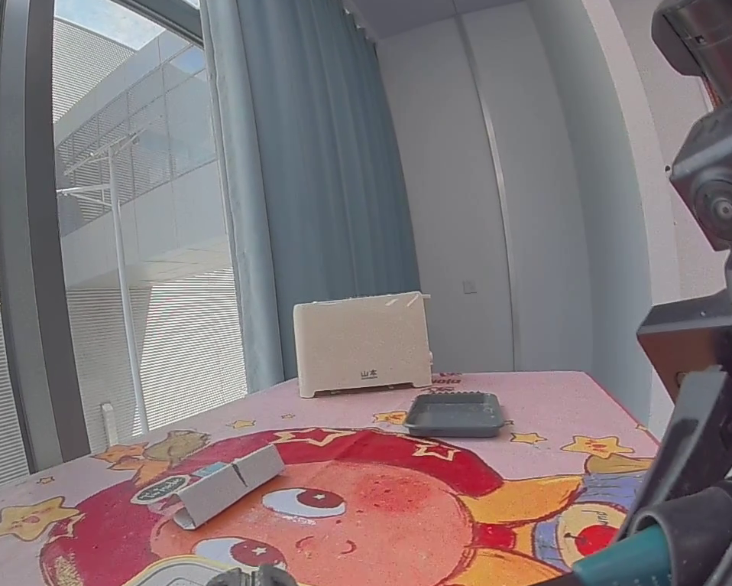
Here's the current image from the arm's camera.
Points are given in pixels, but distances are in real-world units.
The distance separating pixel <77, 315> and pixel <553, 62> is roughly 316.2 cm.
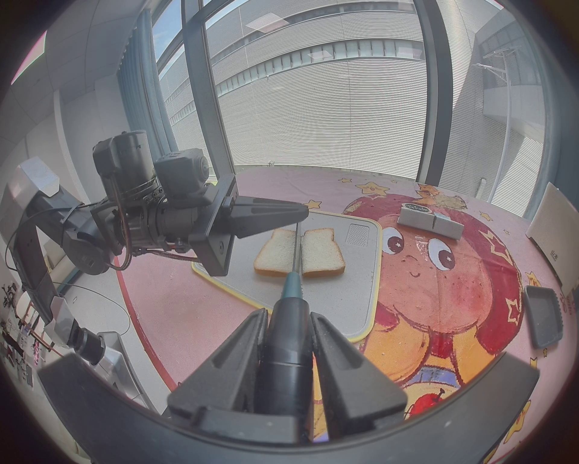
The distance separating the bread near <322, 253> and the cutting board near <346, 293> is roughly 5.4 cm.
